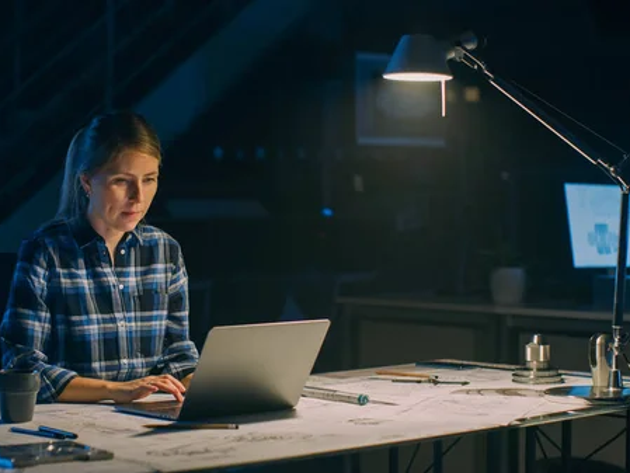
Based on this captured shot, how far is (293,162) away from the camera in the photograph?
6983 millimetres

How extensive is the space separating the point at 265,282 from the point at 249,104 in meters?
1.56

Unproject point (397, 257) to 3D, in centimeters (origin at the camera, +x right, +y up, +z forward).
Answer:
(51, -13, 726)

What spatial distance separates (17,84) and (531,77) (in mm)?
2675

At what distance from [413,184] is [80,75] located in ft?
7.95

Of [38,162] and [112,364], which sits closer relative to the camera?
[112,364]

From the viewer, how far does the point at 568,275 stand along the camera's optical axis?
490 centimetres

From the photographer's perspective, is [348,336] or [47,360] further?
[348,336]

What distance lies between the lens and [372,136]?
7.15 meters

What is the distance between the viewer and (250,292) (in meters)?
5.76

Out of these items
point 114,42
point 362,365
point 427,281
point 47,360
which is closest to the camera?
point 47,360

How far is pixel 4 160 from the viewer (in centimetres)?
550

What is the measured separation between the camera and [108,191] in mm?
2424

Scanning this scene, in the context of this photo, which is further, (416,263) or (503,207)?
(416,263)

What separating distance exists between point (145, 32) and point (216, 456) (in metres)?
4.51

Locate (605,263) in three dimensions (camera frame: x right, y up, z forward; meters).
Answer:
(1.06, -0.10, 4.30)

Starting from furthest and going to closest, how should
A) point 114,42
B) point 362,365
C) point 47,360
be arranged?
1. point 114,42
2. point 362,365
3. point 47,360

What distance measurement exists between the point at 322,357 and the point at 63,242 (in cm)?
327

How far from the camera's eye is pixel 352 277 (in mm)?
6656

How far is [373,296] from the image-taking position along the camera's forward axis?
480cm

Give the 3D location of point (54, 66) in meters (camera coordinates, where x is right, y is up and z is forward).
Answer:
(-1.30, 0.84, 5.77)

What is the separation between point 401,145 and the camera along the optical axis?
7293 millimetres

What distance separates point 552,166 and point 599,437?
227cm
